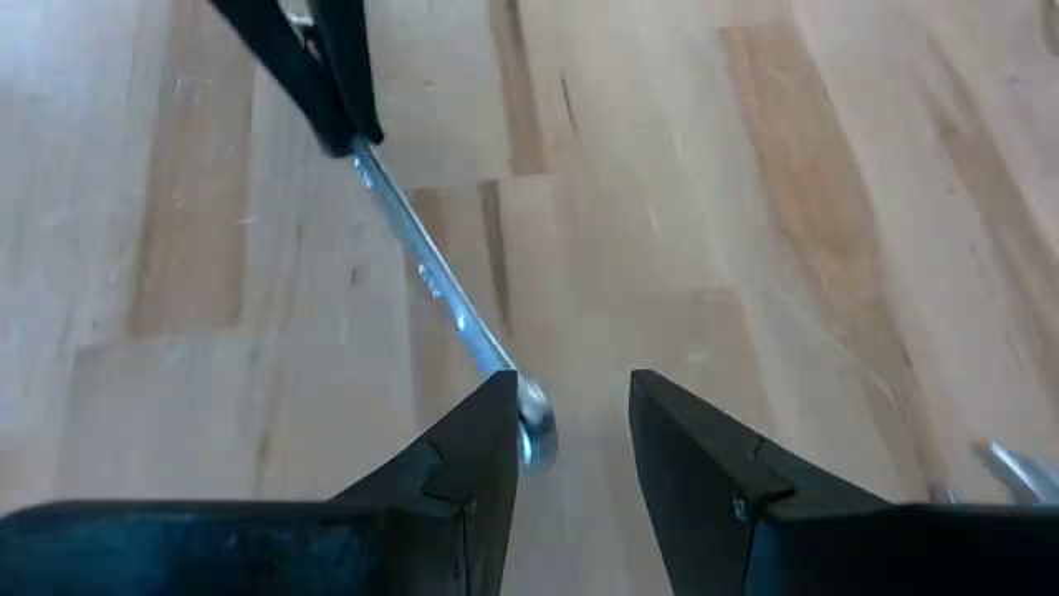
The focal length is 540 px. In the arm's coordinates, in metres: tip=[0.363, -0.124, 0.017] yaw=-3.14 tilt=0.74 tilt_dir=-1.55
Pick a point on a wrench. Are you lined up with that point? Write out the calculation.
Wrench: at (533, 406)
Where the gripper would land if it went straight down: (576, 418)
Gap right in the image ≈ -0.010 m
Gap up in the image ≈ 0.002 m
Image right, in the arm's axes = (cos(yaw), sin(yaw)) = (cos(-3.14), sin(-3.14)) = (-1.000, -0.002)
Image up, in the arm's axes = (-sin(yaw), cos(yaw)) = (0.002, -1.000)
Move = gap right * image right + gap up * image up = -0.010 * (-1.000, -0.002) + 0.002 * (0.002, -1.000) = (0.010, -0.002) m
Target = tip + move = (0.363, -0.124) + (0.010, -0.002) = (0.373, -0.126) m
Distance to move = sqrt(0.010^2 + (-0.002)^2) = 0.010 m
Lined up (within 0.02 m)? 0.010 < 0.02, so yes
